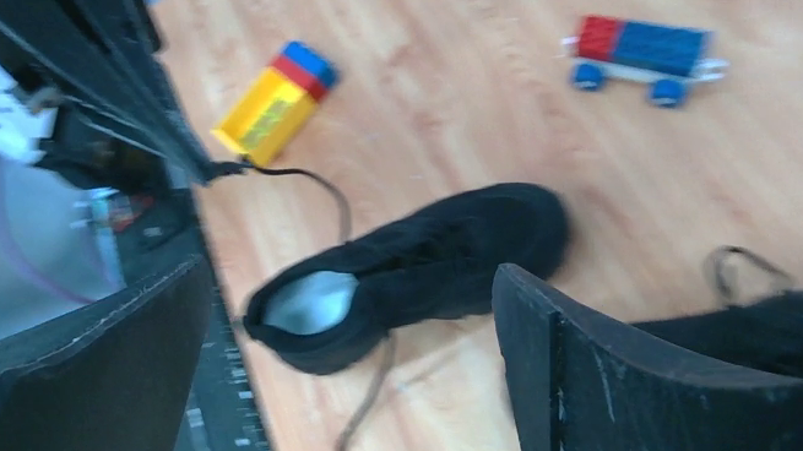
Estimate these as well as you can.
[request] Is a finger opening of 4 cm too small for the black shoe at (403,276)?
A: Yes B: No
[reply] A
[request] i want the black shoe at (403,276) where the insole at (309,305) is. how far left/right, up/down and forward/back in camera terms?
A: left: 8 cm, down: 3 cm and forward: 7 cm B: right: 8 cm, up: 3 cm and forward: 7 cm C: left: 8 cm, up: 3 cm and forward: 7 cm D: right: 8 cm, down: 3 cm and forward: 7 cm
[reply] A
